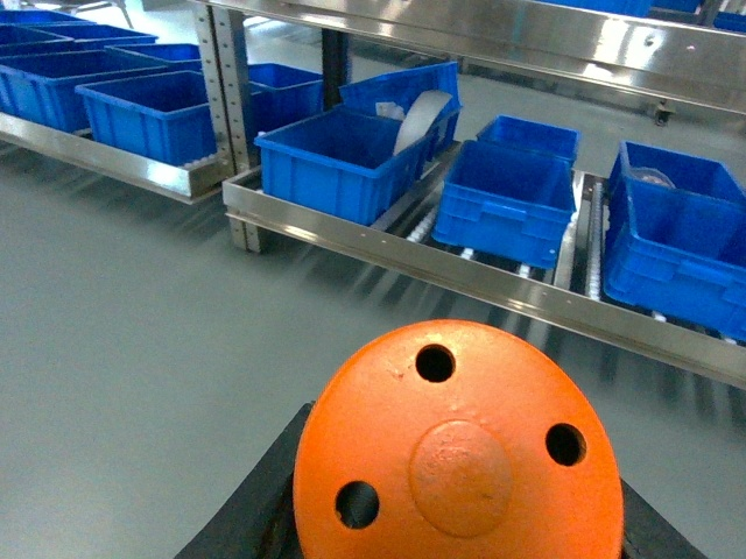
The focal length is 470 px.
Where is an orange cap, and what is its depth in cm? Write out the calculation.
Pixel: (457, 452)
Endpoints: (302, 439), (607, 439)
Apparent size = 607 - 302 = 305 px
Real size ≈ 4.5 cm
Depth = focal length · real size / apparent size = 470 · 4.5 / 305 = 6.9 cm
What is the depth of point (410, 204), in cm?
136.4
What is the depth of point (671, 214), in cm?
134.3
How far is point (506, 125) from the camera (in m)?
1.864
